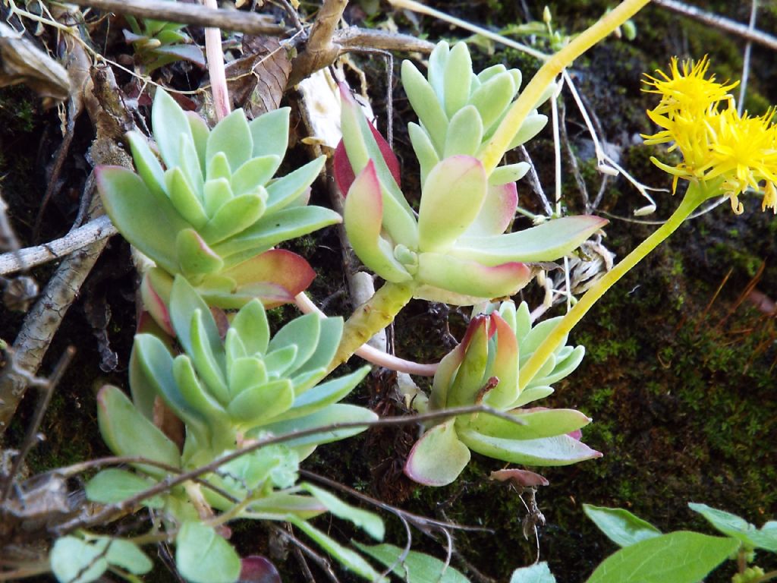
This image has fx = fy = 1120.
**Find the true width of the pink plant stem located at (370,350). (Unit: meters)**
0.003m

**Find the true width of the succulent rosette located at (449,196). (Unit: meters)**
0.057m

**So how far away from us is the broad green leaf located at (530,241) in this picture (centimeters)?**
24.6cm

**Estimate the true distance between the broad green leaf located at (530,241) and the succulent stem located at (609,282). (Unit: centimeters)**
1.9cm

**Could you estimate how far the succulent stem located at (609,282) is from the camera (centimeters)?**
24.2cm

